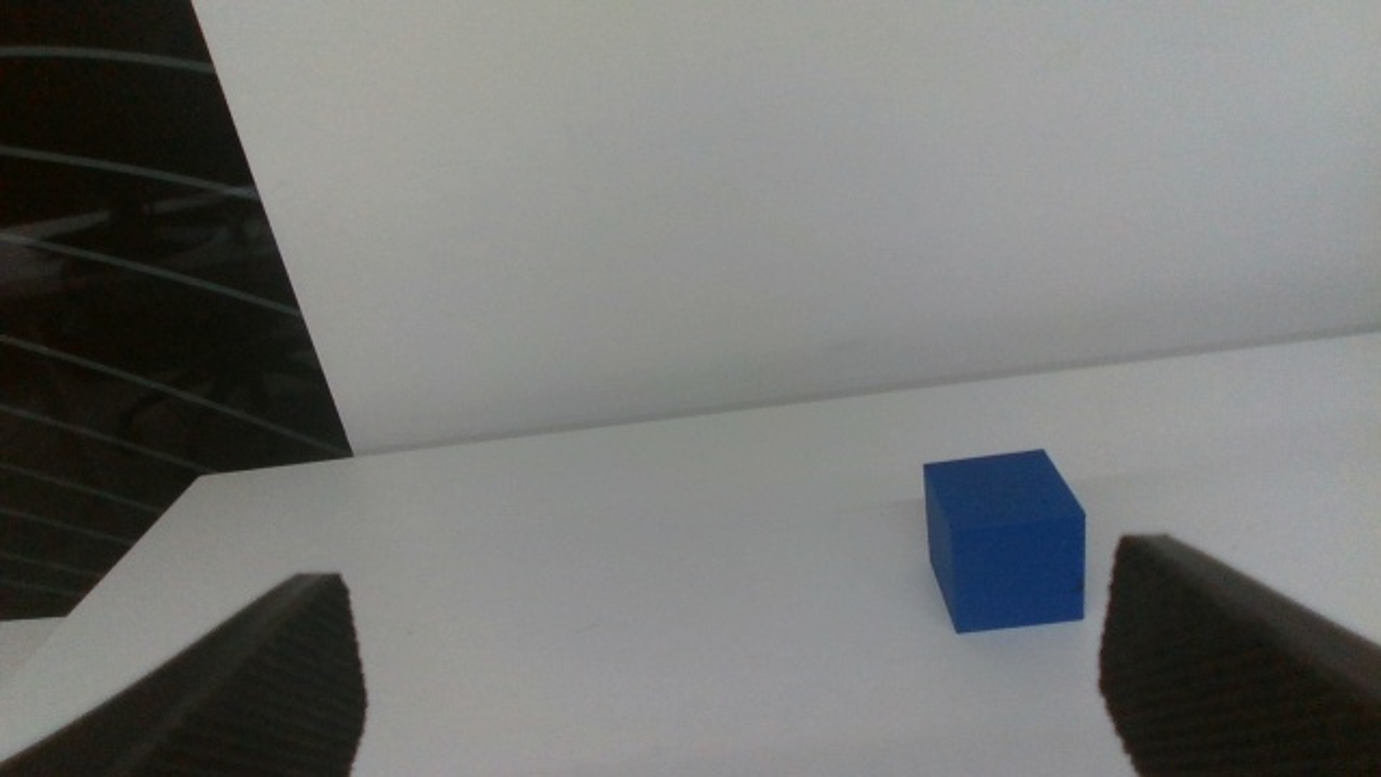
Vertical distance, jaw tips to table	188 mm
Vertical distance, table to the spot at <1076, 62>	168 mm
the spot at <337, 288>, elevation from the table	98 mm
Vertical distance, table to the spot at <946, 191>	104 mm
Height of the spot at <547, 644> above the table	0 mm
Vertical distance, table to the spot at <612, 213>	121 mm
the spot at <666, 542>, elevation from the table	0 mm
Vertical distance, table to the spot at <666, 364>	17 mm
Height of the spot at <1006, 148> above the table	125 mm
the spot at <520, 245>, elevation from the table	109 mm
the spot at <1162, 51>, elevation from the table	166 mm
